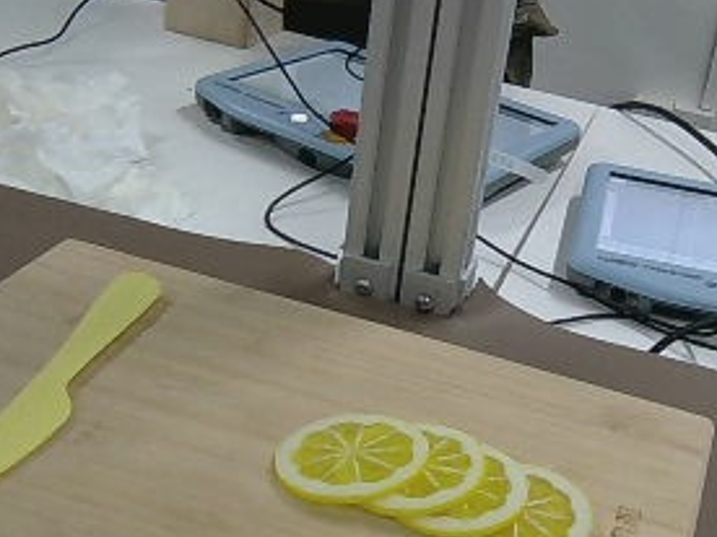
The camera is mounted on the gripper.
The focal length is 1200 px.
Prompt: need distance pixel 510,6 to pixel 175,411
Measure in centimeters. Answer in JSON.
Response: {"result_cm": 23.3}

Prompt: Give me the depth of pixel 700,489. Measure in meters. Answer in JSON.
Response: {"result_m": 0.484}

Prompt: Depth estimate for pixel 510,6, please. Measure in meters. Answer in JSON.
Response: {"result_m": 0.547}

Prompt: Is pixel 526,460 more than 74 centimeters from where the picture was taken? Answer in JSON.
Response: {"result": false}

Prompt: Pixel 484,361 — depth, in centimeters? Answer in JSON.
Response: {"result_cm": 55.5}

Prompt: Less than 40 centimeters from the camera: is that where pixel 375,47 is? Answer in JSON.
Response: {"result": false}

